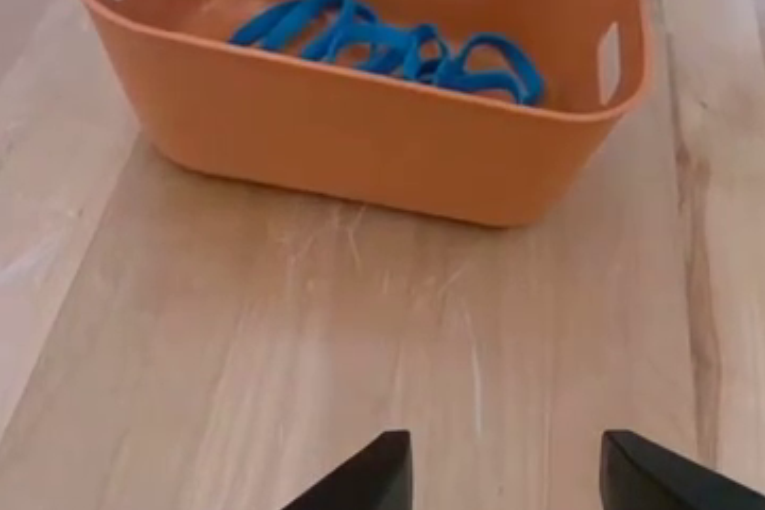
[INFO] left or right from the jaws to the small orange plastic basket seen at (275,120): left
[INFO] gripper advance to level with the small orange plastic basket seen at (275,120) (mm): 95
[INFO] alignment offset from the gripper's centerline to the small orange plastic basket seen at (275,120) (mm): left: 55 / up: 51
